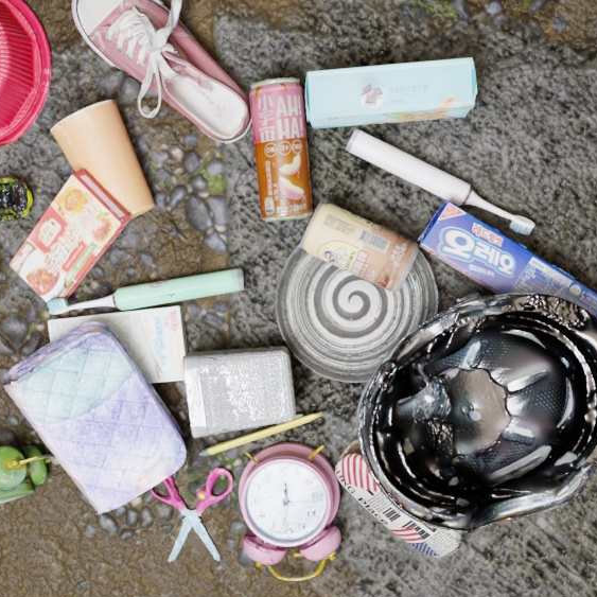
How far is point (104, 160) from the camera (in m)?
1.03
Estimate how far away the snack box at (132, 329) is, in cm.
111.7
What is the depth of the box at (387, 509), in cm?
107.6
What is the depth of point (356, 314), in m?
1.07
